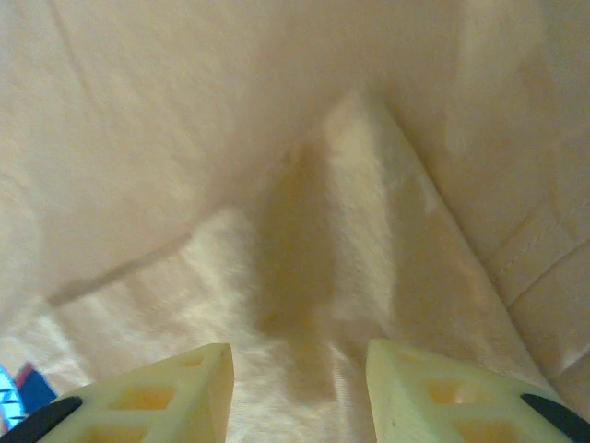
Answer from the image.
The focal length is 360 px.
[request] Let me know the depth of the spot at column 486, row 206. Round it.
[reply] 9 centimeters
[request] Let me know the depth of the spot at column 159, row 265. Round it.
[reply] 13 centimeters
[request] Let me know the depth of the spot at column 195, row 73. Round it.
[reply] 11 centimeters
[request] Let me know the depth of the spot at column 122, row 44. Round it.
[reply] 12 centimeters
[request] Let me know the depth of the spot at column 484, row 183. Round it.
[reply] 8 centimeters
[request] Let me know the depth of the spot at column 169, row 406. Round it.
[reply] 6 centimeters
